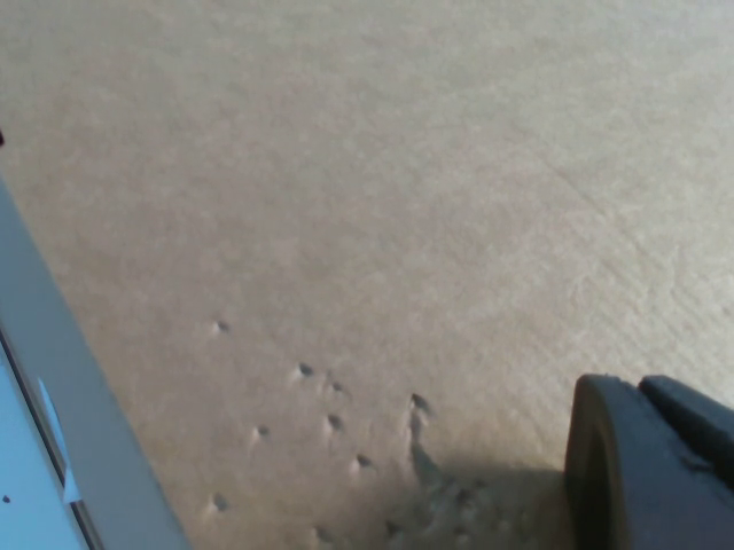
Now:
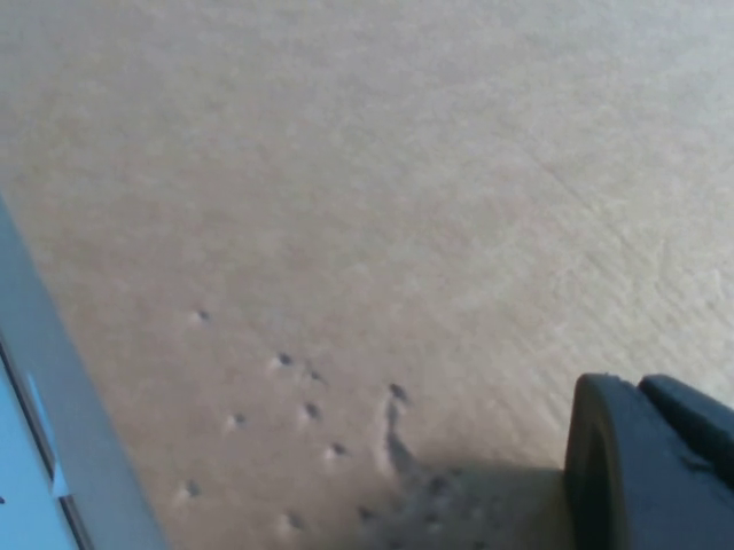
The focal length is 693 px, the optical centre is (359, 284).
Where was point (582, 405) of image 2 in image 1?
on the gripper
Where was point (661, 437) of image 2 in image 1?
on the gripper
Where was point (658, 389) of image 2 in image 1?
on the gripper
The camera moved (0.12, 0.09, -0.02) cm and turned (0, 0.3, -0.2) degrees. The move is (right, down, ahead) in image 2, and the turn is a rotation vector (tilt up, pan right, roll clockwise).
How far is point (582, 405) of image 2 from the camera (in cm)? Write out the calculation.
Match in image 1: it moves with the camera, so can't triangulate
Estimated depth ≈ 11.1 cm
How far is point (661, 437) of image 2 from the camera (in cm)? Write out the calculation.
Match in image 1: it moves with the camera, so can't triangulate
Estimated depth ≈ 9.2 cm
